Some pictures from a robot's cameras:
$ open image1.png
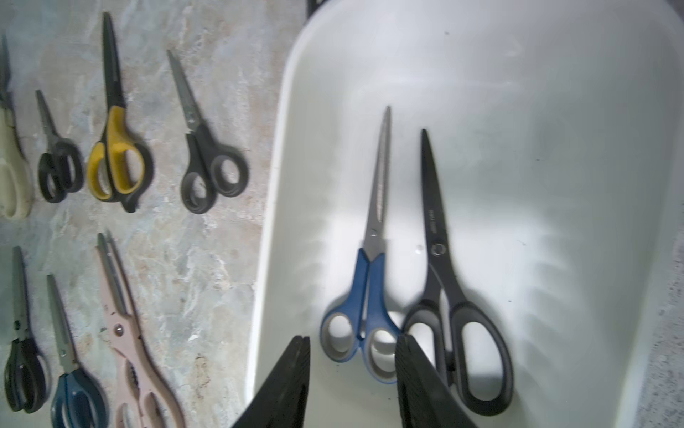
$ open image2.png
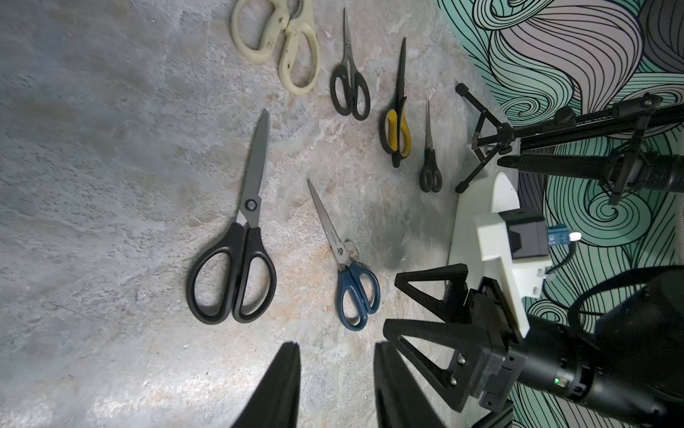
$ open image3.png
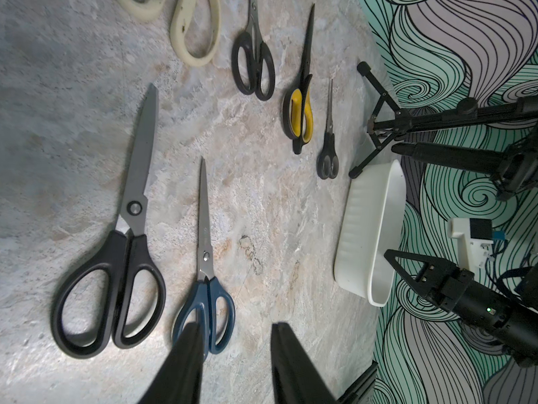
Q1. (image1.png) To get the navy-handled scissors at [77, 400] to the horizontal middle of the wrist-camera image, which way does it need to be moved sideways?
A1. right

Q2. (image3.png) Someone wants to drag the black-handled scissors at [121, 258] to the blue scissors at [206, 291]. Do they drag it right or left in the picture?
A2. right

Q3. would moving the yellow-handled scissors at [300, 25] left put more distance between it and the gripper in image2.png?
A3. Yes.

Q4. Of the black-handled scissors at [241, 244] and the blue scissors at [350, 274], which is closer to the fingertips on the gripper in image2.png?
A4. black-handled scissors

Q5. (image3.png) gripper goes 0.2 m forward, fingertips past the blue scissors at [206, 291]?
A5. Yes.

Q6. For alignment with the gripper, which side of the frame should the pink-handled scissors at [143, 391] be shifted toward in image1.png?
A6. right

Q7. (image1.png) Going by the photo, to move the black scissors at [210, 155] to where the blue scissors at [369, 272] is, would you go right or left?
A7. right

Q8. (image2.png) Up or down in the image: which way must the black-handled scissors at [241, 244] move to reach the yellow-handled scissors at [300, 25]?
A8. up

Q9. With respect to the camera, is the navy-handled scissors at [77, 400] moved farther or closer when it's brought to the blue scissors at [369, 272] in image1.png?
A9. closer

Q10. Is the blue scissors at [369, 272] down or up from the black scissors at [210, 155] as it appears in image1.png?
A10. down

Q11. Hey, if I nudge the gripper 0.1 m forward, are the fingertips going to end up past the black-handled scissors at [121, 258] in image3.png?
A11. Yes.

